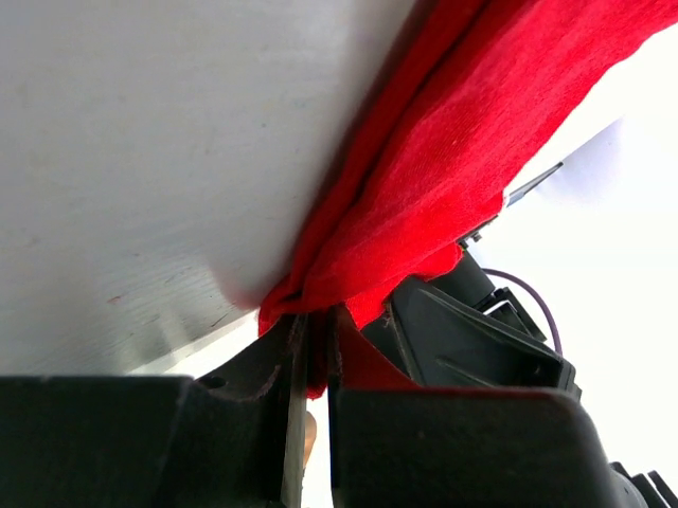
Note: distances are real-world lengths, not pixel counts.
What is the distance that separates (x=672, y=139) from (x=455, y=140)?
0.553 m

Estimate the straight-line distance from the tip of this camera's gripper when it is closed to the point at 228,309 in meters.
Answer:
0.041

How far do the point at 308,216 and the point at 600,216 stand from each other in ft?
2.002

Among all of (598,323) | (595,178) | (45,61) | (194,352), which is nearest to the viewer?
(45,61)

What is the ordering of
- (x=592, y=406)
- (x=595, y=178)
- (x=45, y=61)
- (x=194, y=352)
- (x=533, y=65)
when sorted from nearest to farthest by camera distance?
(x=45, y=61) < (x=533, y=65) < (x=194, y=352) < (x=595, y=178) < (x=592, y=406)

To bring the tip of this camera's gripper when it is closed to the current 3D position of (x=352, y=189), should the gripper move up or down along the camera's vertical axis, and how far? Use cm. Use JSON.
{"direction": "up", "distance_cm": 3.2}

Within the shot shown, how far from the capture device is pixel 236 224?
0.070 metres

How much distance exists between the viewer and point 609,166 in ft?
1.780

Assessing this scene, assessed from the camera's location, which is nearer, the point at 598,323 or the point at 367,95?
the point at 367,95

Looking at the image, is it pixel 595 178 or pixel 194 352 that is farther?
pixel 595 178

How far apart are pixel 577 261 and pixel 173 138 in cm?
69.0

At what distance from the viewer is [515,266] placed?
0.695 metres

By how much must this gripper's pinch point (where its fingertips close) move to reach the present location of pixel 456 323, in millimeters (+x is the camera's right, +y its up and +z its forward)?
(55, -10, 21)

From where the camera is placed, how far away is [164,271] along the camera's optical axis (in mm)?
67

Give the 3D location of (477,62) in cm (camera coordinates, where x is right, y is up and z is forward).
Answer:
(2.3, 3.1, 6.6)

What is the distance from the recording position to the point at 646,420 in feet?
2.065

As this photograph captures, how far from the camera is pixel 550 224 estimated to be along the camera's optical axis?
0.628 meters

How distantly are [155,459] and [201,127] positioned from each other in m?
0.030

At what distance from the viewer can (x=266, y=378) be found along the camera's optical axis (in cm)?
7.6

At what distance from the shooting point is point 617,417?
25.96 inches

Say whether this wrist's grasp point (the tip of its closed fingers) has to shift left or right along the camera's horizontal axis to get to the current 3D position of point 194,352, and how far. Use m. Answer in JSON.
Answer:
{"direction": "left", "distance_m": 0.042}

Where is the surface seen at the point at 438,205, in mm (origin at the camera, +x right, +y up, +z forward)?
(30, 15, 124)

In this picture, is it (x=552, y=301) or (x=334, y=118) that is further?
(x=552, y=301)

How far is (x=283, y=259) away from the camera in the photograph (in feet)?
0.359

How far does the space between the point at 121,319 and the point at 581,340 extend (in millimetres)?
735

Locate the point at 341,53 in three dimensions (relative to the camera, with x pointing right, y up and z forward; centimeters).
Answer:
(0.0, 2.4, 4.8)

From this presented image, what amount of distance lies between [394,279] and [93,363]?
10.7cm
